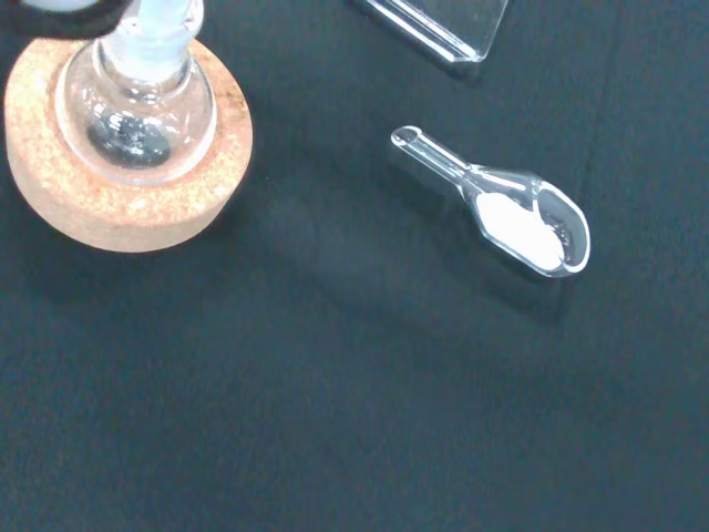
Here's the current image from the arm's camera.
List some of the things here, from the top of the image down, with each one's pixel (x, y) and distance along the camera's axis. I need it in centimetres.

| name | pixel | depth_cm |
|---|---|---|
| glass weighing funnel | [524, 215] | 30.9 |
| white powder | [505, 221] | 30.8 |

